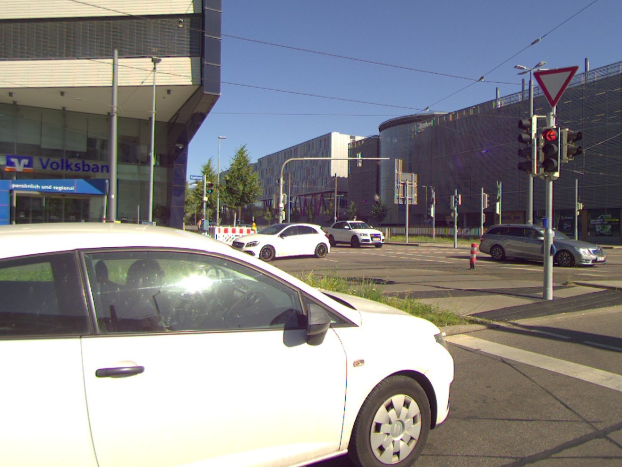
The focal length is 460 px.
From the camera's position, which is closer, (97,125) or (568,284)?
(568,284)

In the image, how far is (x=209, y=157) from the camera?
4523cm

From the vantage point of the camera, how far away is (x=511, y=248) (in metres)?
18.6

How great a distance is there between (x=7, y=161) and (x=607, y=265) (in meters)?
32.7

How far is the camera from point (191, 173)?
22.5 m

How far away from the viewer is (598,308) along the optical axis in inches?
306

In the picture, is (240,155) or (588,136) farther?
(588,136)

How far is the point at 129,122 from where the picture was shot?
108 ft

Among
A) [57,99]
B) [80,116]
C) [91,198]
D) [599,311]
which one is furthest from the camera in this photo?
[91,198]

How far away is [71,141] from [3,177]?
511 centimetres

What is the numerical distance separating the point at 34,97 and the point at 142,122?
6.77 metres

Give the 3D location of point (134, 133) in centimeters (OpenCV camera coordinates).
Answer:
(-1248, -687, 3320)

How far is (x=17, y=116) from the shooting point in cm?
3004

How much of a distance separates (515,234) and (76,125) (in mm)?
28179

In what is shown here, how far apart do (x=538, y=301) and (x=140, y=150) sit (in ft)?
114

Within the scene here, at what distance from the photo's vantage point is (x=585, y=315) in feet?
23.7

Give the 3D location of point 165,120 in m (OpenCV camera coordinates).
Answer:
(-10.51, -7.89, 33.72)

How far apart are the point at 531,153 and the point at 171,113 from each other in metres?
29.6

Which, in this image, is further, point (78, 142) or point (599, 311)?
point (78, 142)

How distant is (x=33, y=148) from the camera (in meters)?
30.2

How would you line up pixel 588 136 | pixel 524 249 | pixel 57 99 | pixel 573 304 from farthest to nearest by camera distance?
pixel 588 136
pixel 57 99
pixel 524 249
pixel 573 304

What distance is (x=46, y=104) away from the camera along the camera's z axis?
30334 millimetres

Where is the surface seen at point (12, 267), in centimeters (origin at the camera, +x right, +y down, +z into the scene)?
(-130, 14, 207)
